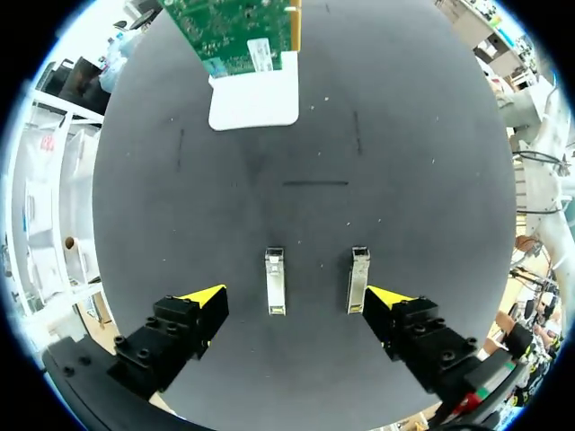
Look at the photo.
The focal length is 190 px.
Prompt: Give me the depth of the black table at 431,180. Use cm. Digits only.
Response: 14.9

Prompt: Give the depth of the side module at 358,278 relative to the camera. Use cm. Digits only.
Response: 14.7

Prompt: How far is the surface at 289,297 from where the picture was taken in cm? Digits only.
Response: 15.6

Prompt: So is the white holder at 254,101 further from the camera than 34 cm, would you say?
Response: no

Prompt: What distance is the surface at 308,329 from the camera at in cm? Digits only.
Response: 15.8

